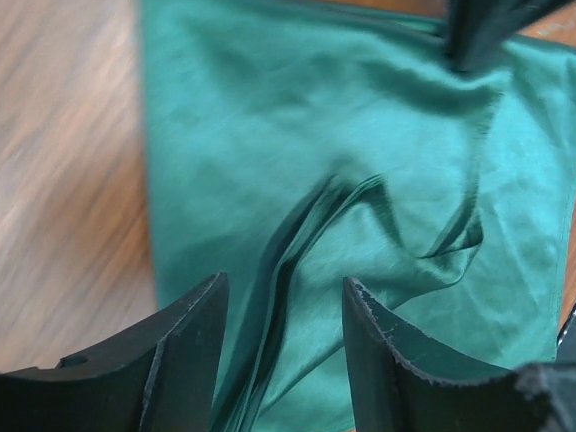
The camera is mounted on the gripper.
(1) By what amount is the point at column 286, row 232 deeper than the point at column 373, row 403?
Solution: 11.5 centimeters
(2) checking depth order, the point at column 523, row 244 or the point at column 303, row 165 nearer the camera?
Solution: the point at column 303, row 165
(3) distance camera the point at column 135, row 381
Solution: 6.7 centimeters
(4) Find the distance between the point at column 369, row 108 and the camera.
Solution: 20.3 centimeters
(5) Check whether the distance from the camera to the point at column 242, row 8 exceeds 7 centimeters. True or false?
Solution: true
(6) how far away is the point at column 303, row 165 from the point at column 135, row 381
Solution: 14.4 centimeters
